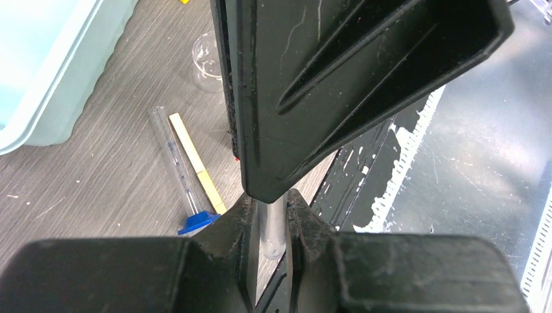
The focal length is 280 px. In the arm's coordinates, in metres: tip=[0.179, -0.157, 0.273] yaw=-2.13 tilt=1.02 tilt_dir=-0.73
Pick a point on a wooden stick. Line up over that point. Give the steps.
Wooden stick: pixel (206, 180)
Spot straight below the gripper: (225, 193)
Offset right in the picture: about -0.027 m
Offset up in the picture: about 0.016 m
Picture right, in the arm's axes = (cos(yaw), sin(yaw)) = (cos(-2.13), sin(-2.13)) = (-0.531, -0.848)
Picture up, in the arm's axes = (-sin(yaw), cos(yaw)) = (0.848, -0.531)
Move = offset right * picture right + offset up * picture up = -0.027 * (-0.531, -0.848) + 0.016 * (0.848, -0.531) = (0.028, 0.014) m
New position = tip + move = (0.179, -0.157) + (0.028, 0.014) = (0.207, -0.143) m
Length of the move = sqrt(0.028^2 + 0.014^2) = 0.031 m
Already lined up (within 0.02 m)? 0.031 >= 0.02, so no
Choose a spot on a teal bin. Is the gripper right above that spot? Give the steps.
Teal bin: pixel (64, 57)
Spot straight below the gripper: (225, 193)
Offset right in the picture: about -0.147 m
Offset up in the picture: about 0.111 m
Picture right, in the arm's axes = (cos(yaw), sin(yaw)) = (cos(-2.13), sin(-2.13)) = (-0.531, -0.848)
Picture up, in the arm's axes = (-sin(yaw), cos(yaw)) = (0.848, -0.531)
Move = offset right * picture right + offset up * picture up = -0.147 * (-0.531, -0.848) + 0.111 * (0.848, -0.531) = (0.172, 0.066) m
New position = tip + move = (0.179, -0.157) + (0.172, 0.066) = (0.351, -0.091) m
Length of the move = sqrt(0.172^2 + 0.066^2) = 0.184 m
Lined up (within 0.02 m)? 0.184 >= 0.02, so no
